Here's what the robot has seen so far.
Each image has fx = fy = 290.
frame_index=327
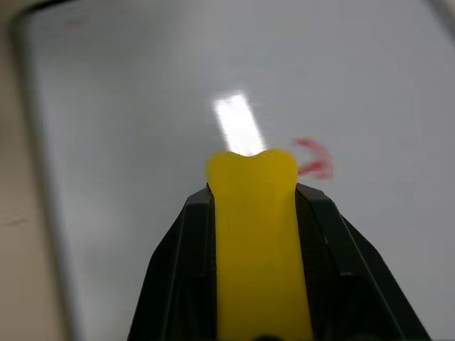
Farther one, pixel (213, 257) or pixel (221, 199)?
pixel (221, 199)
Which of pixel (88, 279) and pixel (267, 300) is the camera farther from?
pixel (88, 279)
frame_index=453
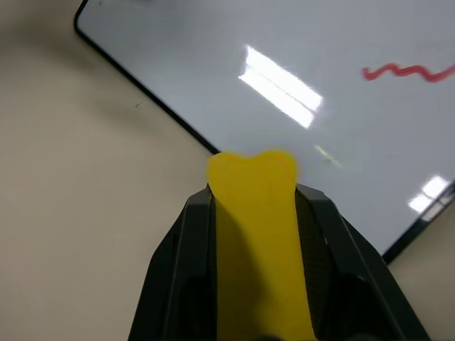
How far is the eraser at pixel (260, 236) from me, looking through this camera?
3.4 in
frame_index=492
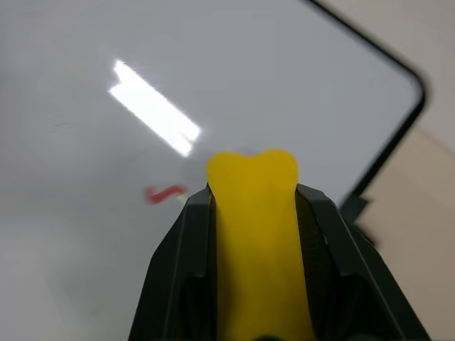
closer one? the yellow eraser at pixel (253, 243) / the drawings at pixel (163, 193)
the yellow eraser
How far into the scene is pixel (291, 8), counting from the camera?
5.2 in
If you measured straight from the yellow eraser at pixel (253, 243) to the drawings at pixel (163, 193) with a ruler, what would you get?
1.9 in
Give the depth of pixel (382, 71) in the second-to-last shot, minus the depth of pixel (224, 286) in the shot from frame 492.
2.5 in
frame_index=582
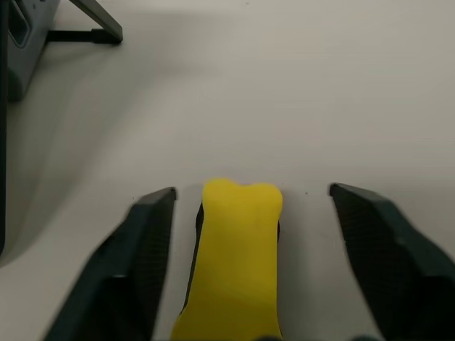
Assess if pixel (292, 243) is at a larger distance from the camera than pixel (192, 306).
yes
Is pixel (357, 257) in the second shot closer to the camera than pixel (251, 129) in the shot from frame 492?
yes
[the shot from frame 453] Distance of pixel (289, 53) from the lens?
6.4 in
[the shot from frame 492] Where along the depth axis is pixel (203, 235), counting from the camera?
2.7 in
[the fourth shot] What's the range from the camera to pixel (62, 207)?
5.1 in
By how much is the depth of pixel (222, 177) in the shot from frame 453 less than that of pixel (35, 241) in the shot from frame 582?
1.0 in
